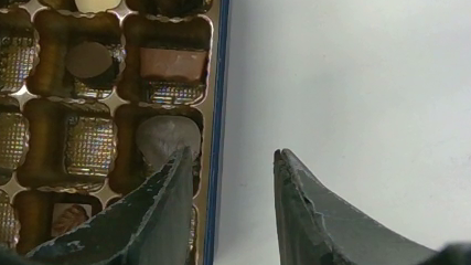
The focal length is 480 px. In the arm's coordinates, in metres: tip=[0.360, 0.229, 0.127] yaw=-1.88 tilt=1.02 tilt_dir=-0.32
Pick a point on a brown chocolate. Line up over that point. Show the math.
Brown chocolate: pixel (169, 64)
Where the gripper would land: (228, 162)
Offset right in the picture ≈ -0.031 m
Offset up in the picture ≈ 0.049 m
Picture right, in the arm's axes = (cos(yaw), sin(yaw)) = (cos(-1.88), sin(-1.88)) = (-0.304, -0.953)
Picture up, in the arm's axes = (-sin(yaw), cos(yaw)) = (0.953, -0.304)
Move = offset right × picture right + offset up × picture up = -0.031 × (-0.304, -0.953) + 0.049 × (0.953, -0.304) = (0.056, 0.015) m
Target = tip + move = (0.360, 0.229) + (0.056, 0.015) = (0.416, 0.244) m
Length of the move = √(0.056² + 0.015²) = 0.058 m
Lined up already (within 0.02 m)? 0.058 ≥ 0.02, so no
